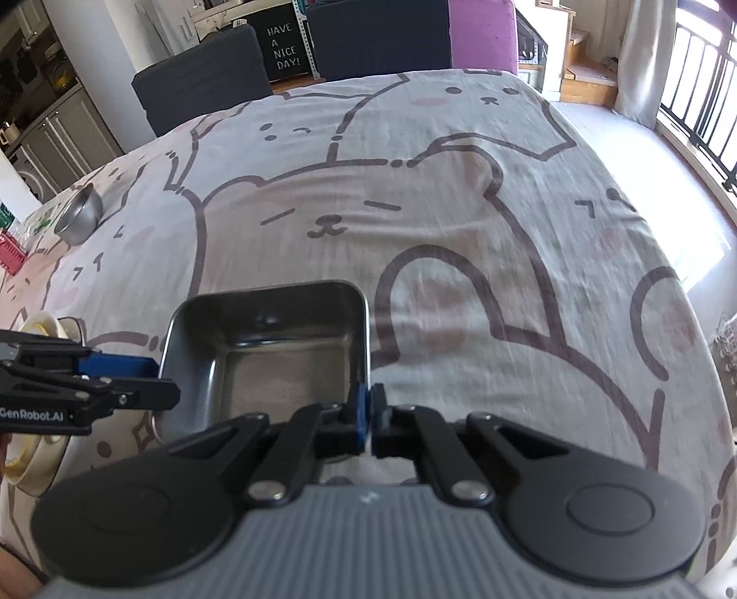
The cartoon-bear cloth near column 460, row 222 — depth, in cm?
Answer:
28.4 cm
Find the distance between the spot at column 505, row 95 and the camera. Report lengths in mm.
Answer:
398 mm
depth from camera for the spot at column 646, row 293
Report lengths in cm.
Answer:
22.0 cm
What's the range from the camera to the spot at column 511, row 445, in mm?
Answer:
69 mm
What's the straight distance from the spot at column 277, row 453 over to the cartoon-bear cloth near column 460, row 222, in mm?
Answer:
260 mm
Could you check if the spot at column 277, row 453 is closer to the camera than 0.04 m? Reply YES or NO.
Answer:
NO
